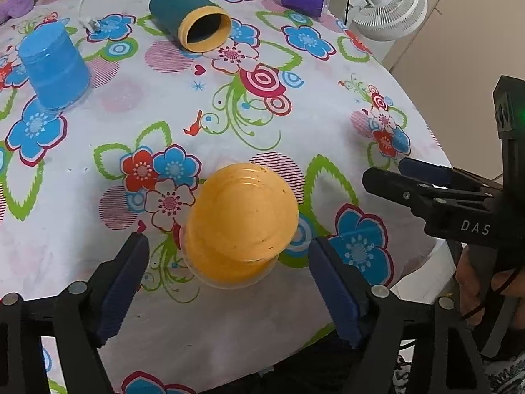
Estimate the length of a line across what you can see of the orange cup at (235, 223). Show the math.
True size ≈ 5.0 cm
Endpoints: (196, 196), (279, 255)
Size in pixels = √((279 - 196)² + (255 - 196)²) = 102 px
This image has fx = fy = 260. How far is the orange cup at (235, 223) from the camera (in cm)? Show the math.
Distance = focal length · true size / size in pixels = 260 · 5.0 / 102 = 12.7 cm
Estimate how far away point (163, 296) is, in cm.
17.2
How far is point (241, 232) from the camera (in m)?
0.12
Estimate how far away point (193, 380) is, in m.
0.14
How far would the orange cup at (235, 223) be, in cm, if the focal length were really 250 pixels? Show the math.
Distance = focal length · true size / size in pixels = 250 · 5.0 / 102 = 12.3 cm
